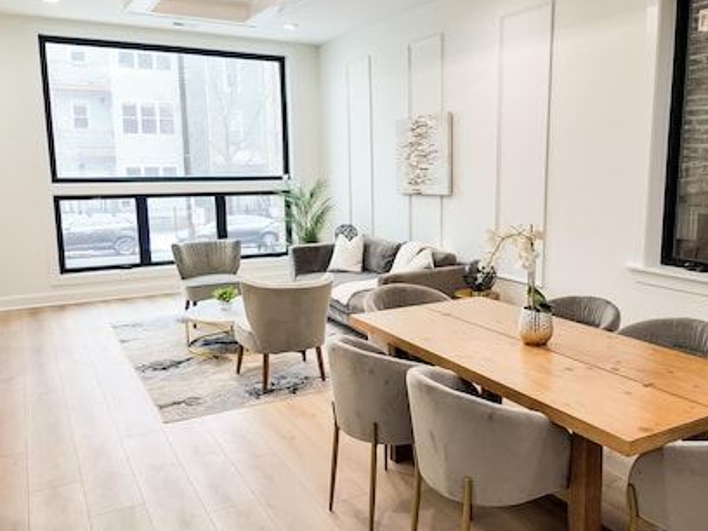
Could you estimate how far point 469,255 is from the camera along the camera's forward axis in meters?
5.41

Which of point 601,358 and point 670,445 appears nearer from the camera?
point 670,445

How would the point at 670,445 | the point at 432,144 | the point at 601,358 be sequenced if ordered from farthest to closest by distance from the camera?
the point at 432,144 → the point at 601,358 → the point at 670,445

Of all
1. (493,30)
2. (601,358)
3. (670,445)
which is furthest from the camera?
(493,30)

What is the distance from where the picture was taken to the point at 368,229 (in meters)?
7.14

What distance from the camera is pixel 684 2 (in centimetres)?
353

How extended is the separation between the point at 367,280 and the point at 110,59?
13.1 ft

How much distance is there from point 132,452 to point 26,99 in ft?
15.7

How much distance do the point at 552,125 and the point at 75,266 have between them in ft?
18.1

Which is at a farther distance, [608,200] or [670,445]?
[608,200]

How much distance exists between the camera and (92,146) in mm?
7348

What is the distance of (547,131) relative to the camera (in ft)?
14.4

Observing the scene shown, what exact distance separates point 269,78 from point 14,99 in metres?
2.77

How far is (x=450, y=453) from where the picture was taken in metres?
2.07

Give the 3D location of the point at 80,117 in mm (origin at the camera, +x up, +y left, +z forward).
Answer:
(1624, 2957, 7277)

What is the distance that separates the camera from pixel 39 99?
6.93 meters

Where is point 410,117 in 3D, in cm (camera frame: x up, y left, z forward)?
(143, -55, 604)

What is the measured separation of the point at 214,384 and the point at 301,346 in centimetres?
69

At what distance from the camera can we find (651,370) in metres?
2.25

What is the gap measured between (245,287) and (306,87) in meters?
4.56

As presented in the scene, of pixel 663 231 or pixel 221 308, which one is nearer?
pixel 663 231

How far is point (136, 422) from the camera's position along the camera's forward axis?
3.94m

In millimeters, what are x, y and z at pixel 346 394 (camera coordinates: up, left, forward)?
(-522, 26, 2583)
